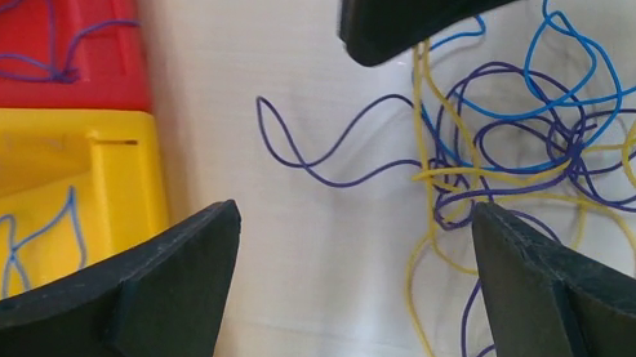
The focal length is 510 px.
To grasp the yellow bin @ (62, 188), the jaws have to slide left.
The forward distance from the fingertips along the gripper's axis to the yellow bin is 7.3cm.
